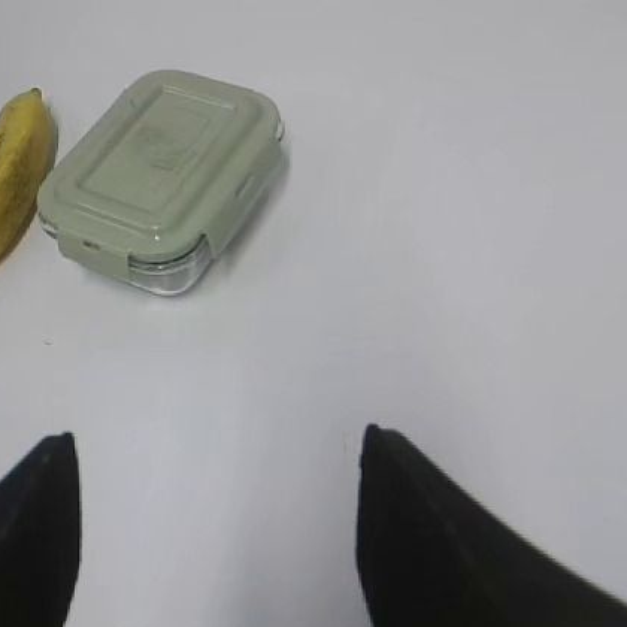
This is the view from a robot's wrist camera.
[INFO] width of the lunch box in scene: 14.1 cm.
